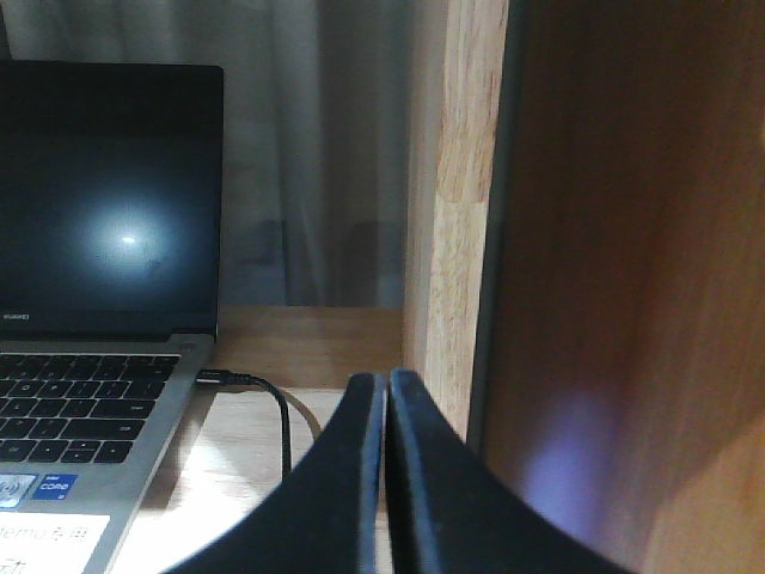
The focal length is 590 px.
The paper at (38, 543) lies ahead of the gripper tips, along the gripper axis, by 12.1 centimetres.
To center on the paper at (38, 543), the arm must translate left.
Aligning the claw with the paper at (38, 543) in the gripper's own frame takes 16.4 centimetres to the left and 15.7 centimetres down.
